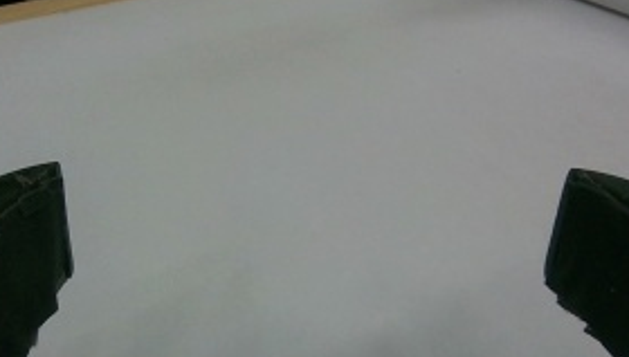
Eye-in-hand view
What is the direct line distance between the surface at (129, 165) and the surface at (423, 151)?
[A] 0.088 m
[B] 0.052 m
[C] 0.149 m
[C]
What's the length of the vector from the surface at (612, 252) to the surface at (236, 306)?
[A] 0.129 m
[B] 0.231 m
[A]
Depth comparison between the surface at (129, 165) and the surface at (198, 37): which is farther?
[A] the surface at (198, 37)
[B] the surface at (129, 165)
[A]
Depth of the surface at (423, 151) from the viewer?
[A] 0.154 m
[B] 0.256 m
[B]
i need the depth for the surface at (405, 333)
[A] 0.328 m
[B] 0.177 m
[B]
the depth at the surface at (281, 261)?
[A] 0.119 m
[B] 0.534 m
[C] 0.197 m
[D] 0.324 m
[C]
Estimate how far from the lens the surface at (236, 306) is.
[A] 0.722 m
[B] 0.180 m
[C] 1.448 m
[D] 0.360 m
[B]
